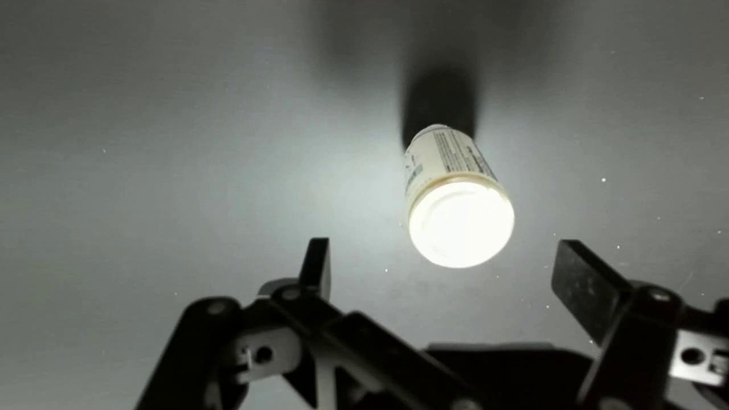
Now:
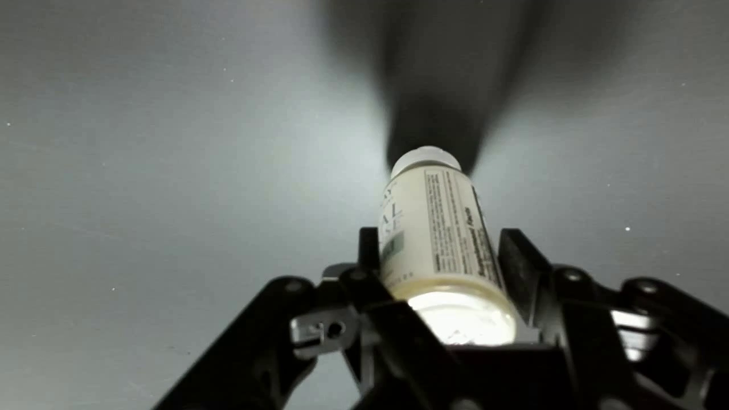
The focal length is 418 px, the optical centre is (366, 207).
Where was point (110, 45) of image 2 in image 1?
[185, 76]
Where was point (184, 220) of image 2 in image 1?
[237, 217]
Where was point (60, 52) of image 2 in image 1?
[148, 86]
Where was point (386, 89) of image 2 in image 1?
[389, 84]
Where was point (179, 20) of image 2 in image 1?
[235, 52]
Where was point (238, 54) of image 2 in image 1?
[277, 72]
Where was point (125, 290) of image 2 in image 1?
[186, 294]
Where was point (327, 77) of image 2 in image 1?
[343, 80]
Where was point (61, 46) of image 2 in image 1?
[149, 82]
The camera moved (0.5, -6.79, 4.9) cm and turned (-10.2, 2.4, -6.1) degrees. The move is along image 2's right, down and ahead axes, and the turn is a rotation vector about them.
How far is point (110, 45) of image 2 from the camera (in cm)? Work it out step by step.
In image 1: (185, 76)
Lens distortion: small
Without the rotation = (185, 76) rotated by (10.2, -2.4, 6.1) degrees = (169, -37)
Disparity in y = -37 - 45 = -82 px
Pixels from centre = -37 - 207 = -244 px
Depth = (focal length * move down - pixels from centre * move ahead) / disparity = (418 * (-6.79) - (-244) * 4.9) / (-82) = (-2838.22 - (-1195.6)) / (-82) = -1642.62 / (-82) = 20.0 cm
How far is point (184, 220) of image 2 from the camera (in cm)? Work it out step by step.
In image 1: (237, 217)
Lens distortion: small
Without the rotation = (237, 217) rotated by (10.2, -2.4, 6.1) degrees = (219, 127)
Disparity in y = 127 - 220 = -93 px
Pixels from centre = 127 - 207 = -80 px
Depth = (focal length * move down - pixels from centre * move ahead) / disparity = (418 * (-6.79) - (-80) * 4.9) / (-93) = (-2838.22 - (-392)) / (-93) = -2446.22 / (-93) = 26.3 cm
